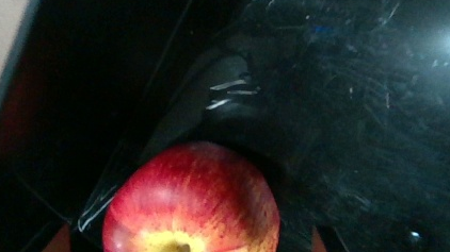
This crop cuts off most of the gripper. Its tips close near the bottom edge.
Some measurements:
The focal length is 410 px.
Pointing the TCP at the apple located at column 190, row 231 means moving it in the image up.
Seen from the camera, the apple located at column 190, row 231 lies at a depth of 15 centimeters.
